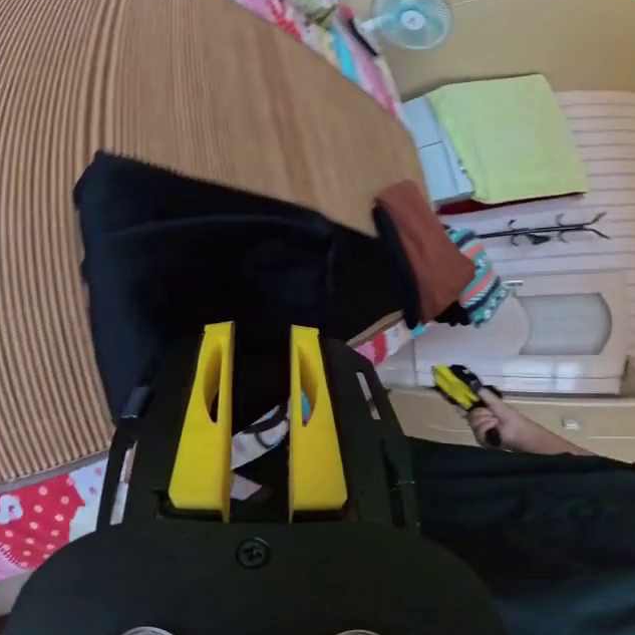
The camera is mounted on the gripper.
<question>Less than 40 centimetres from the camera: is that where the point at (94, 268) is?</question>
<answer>yes</answer>
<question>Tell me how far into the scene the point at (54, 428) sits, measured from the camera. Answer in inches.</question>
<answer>5.9 inches</answer>
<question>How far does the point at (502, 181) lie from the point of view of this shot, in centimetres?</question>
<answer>153.2 centimetres</answer>
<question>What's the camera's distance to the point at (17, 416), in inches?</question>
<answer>5.0 inches</answer>
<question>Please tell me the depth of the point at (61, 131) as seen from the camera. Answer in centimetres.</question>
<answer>15.8 centimetres</answer>
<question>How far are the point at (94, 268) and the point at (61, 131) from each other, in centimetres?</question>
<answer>14.9 centimetres</answer>
